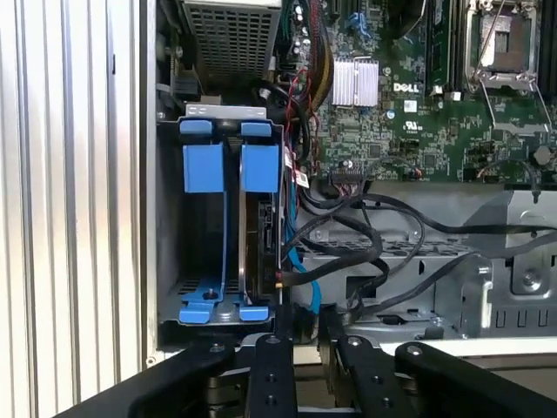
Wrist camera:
Question: Not the pixel distance, the real one: how far is the surface at (36, 219) from the disk at pixel (264, 230)?
Answer: Roughly 24.6 centimetres

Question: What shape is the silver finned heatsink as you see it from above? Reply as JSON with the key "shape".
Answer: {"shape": "rectangle"}

Question: Which of these two is further from the camera: the surface at (229, 98), the disk at pixel (264, 230)?
Answer: The surface at (229, 98)

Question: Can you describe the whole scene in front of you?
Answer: I'm looking down into an open desktop computer case. A green Dell circuit board is at the upper right, blue drive holders sit on the left side of the case, and black cables run across the middle and right. A ridged, light metallic surface lies to the left of the case.

Question: Can you tell me whether the surface at (89, 216) or the surface at (227, 387) is closer to the camera?
Answer: The surface at (227, 387)

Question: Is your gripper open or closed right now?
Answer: It's slightly open, with a narrow gap between the fingertips.

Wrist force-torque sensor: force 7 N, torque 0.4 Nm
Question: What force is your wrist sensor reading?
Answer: My wrist sensor is reading a force of 7 N.

